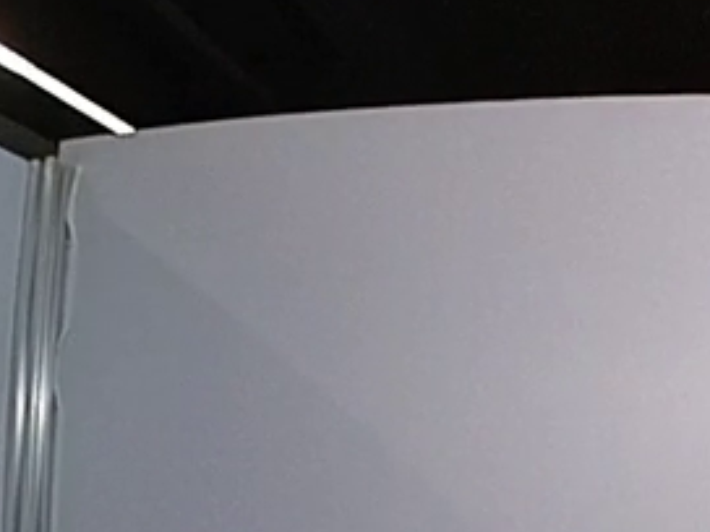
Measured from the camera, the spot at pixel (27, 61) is 284.6 centimetres away.
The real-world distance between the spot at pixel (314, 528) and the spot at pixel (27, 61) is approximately 259.9 centimetres.
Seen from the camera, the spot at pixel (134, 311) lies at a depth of 77.4 centimetres.
